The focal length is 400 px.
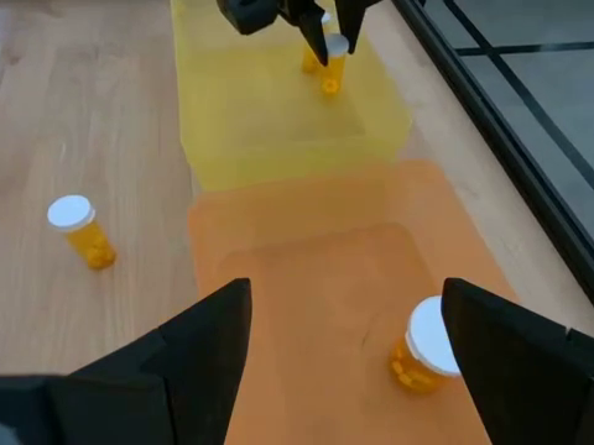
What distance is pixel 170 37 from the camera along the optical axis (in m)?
0.494

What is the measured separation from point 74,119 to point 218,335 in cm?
40.3

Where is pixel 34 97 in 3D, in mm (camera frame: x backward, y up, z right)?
(-417, 129, -271)

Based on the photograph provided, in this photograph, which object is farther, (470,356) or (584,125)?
(584,125)

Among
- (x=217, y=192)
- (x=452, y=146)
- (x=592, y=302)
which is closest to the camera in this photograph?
(x=217, y=192)

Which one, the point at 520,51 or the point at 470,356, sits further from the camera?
the point at 520,51

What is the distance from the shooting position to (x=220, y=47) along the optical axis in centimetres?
48.4

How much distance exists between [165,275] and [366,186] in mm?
168

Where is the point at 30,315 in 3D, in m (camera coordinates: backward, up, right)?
(-0.285, -0.066, -0.188)

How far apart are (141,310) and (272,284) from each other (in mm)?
96

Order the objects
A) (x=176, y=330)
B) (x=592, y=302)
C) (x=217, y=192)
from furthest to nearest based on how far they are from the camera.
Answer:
(x=592, y=302)
(x=217, y=192)
(x=176, y=330)

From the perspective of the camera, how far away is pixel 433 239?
1.063 ft

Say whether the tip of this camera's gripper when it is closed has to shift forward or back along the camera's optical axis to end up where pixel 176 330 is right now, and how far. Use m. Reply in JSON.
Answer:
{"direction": "back", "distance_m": 0.035}

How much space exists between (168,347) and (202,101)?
39.6cm

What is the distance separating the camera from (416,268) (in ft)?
1.051

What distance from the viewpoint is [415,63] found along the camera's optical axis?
488mm

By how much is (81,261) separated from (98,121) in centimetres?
16.1

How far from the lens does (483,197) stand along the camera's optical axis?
368mm

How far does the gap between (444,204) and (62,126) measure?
0.361 m

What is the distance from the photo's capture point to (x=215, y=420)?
79 mm

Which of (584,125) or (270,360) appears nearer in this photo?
(270,360)

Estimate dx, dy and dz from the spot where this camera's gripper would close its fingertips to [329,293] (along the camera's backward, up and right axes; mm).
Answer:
(-196, -35, 12)

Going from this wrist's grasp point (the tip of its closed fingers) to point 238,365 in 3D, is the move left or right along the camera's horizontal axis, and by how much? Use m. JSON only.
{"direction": "left", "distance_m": 0.027}

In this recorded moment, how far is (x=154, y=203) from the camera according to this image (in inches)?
13.66

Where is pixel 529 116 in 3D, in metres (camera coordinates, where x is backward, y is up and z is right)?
(-1.756, 0.472, 1.036)

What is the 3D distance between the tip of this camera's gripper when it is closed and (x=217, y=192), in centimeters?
17.9

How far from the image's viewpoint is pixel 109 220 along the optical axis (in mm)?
335
